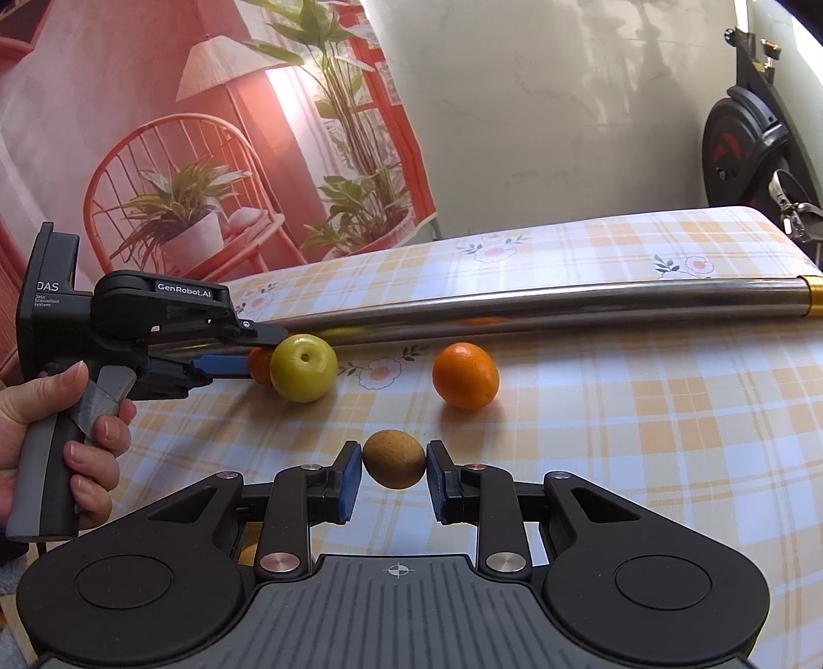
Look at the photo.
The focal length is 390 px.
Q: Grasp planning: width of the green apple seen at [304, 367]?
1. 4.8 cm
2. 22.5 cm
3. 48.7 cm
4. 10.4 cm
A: 1
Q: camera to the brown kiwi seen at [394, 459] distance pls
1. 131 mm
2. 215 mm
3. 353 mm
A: 1
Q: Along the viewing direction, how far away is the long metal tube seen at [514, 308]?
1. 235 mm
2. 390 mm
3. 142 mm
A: 1
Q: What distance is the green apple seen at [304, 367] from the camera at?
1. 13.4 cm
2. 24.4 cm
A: 2
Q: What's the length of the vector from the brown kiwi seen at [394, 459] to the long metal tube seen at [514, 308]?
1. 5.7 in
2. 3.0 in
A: 1
